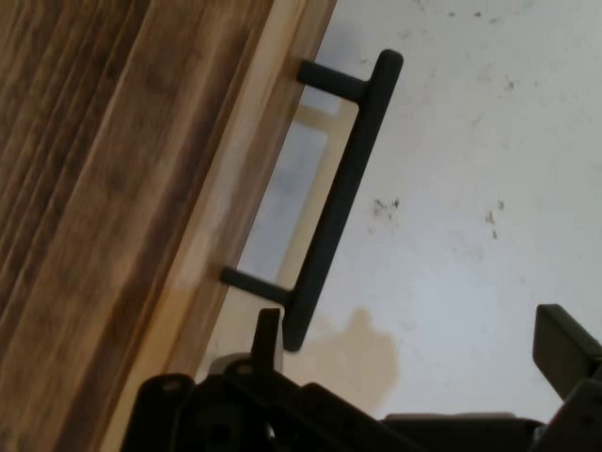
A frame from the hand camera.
For my depth test, please say which of the spot at pixel (150, 99) and the handle seen at (338, 198) is the farther object. Reply in plain English.
Answer:
My answer is the handle seen at (338, 198).
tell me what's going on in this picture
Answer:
a brown wooden piece of furniture with a black bar handle fills the left side, above a pale surface with some dark specks and marks. a black gripper reaches in from the bottom edge, with one finger close to the lower end of the handle.
please estimate depth for the spot at pixel (67, 143)
(Unit: millimeters) Reply in plain English.
Answer:
I'd estimate 254 millimetres.
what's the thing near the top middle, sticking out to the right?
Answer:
a black bar handle
From the camera's point of view, which is nearer: the spot at pixel (255, 158) or the spot at pixel (91, 148)? Reply in plain English.
Answer:
The spot at pixel (91, 148) is closer.
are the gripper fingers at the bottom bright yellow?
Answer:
no, the gripper fingers are black.
